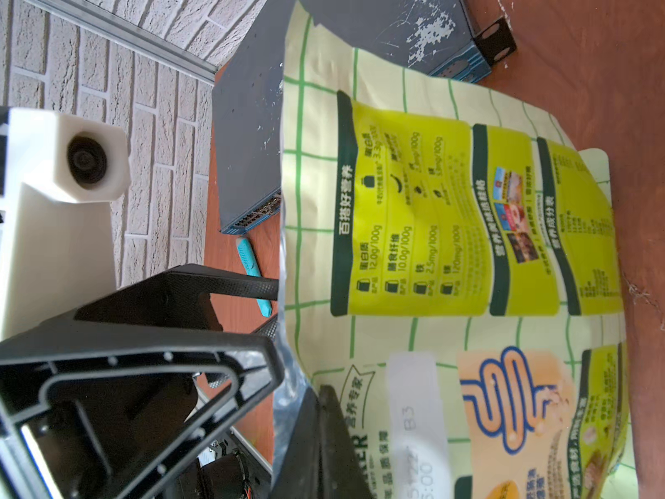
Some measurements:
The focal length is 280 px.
- Give me the range from the camera to the point at column 489, row 231. No need to be exact.
- 0.13m
- Do you think the point at column 91, row 456 or the point at column 328, row 458 is closer to the camera?
- the point at column 328, row 458
- What's the length of the vector from the point at column 506, row 72 to the point at column 489, row 231? No need to be exact.
- 0.19m
- Compute the depth of the point at column 506, row 72 in camera coordinates. No need to be exact.
- 0.24m
- What's the distance from my viewpoint to the point at column 101, row 454? No need to be exact.
- 0.09m
- What distance is the point at column 264, row 149 from the camera at? No need to be exact.
- 0.42m
- Estimate how far the point at column 652, row 410 lies from the point at column 328, row 458 in the physical scene. No need to be exact.
- 0.22m
- Looking at this photo, what's the depth of the point at column 652, row 410? No need to be exact.
- 0.18m
